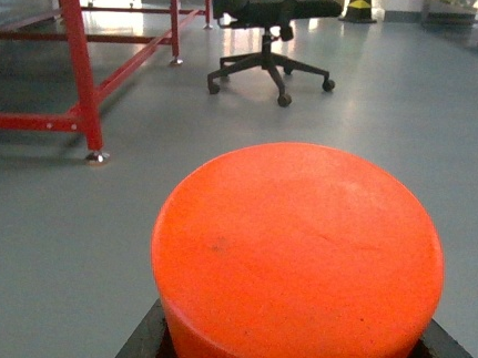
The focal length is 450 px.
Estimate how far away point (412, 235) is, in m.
0.069
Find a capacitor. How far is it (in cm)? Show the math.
Location: (297, 264)
Edges: (170, 337), (443, 265)
Span in the image = √((443 − 170)² + (337 − 265)²) = 282 px
True span ≈ 4.3 cm
Distance from the camera = focal length × true span ÷ span in the image = 450 × 4.3 ÷ 282 = 6.9 cm
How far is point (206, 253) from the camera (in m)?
0.067
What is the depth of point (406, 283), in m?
0.065
